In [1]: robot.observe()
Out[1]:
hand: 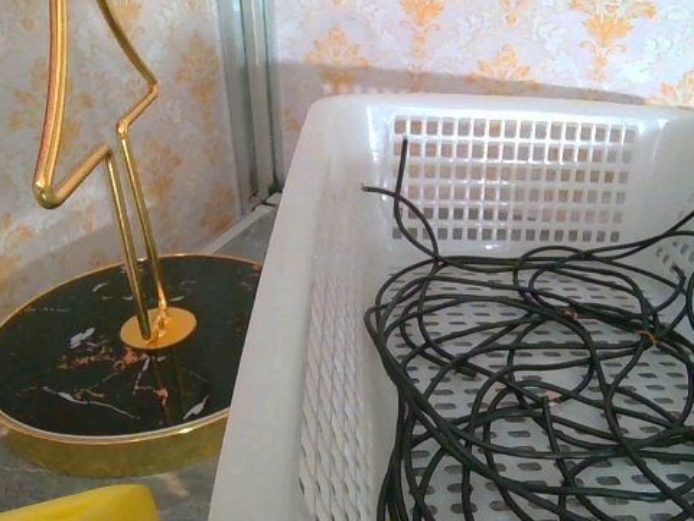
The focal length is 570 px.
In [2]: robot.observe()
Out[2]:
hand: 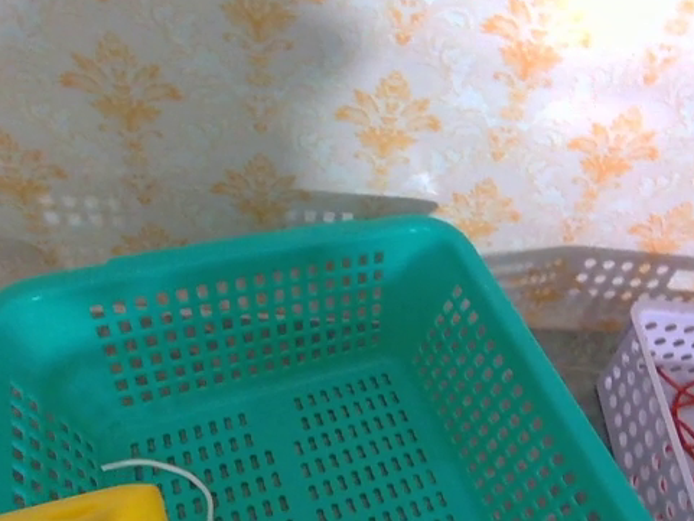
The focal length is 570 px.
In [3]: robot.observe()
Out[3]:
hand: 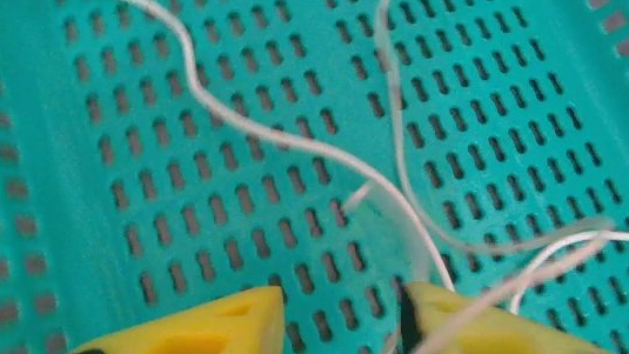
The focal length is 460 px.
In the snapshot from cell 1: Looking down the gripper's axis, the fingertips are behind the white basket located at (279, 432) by 29 millimeters.
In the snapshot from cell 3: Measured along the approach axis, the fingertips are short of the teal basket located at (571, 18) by 117 millimeters.
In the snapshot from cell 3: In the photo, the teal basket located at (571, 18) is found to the right of the gripper.
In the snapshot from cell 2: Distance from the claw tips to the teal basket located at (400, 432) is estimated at 283 millimeters.
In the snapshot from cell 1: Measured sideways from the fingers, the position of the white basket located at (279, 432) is 33 millimeters left.
